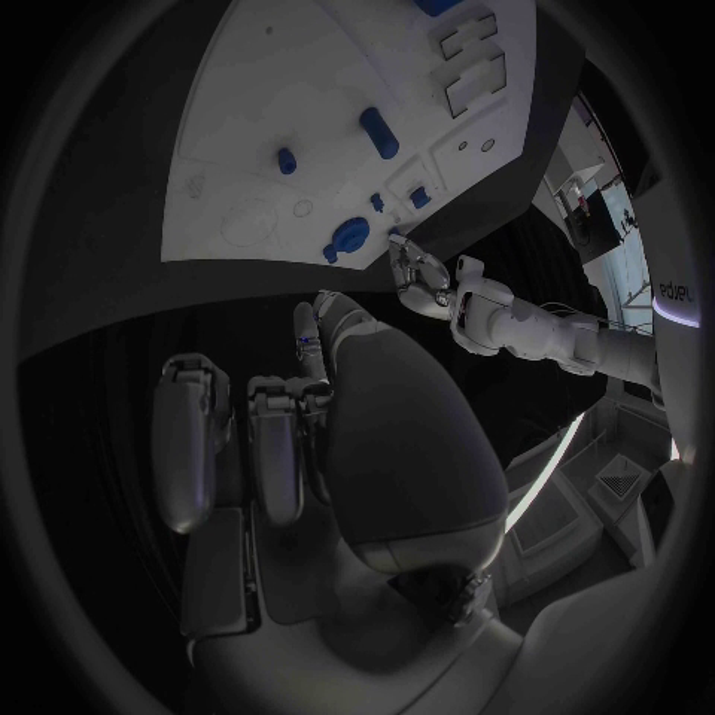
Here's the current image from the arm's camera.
Prompt: Between the point at x=343, y=227 and the point at x=186, y=270, which is nearer the lens?
Response: point at x=186, y=270

Prompt: Estimate how far from the lens the point at x=398, y=203 is. Measure in meters. Round it.
Response: 0.27

Prompt: What's the z-distance of the point at x=396, y=185 from the camera, in meters? Round it.
Response: 0.22

Prompt: Estimate the real-world distance between the point at x=382, y=274 and the point at x=186, y=270. Measure in meters. Round it.
Response: 0.49

Prompt: How far into the scene is the point at x=242, y=191, counting from the camera, in meters? Round it.
Response: 0.14

Prompt: camera to the point at x=382, y=274 distance pls
Measure in meters. Round it.
Response: 0.57

Prompt: Would the point at x=329, y=186 be more than 0.085m from the camera in this shot?
Response: Yes.

